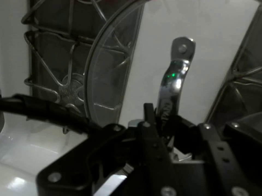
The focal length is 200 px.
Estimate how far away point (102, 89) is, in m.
0.417
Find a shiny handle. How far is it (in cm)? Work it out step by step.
Pixel: (173, 79)
Edge pixels: (163, 119), (186, 37)
Span in pixels = √((186 - 163)² + (119 - 37)²) = 85 px
Real span ≈ 6.6 cm
Depth = focal length × real span / span in pixels = 200 × 6.6 / 85 = 15.5 cm
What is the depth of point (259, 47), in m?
0.320
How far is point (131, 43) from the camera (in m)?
0.366
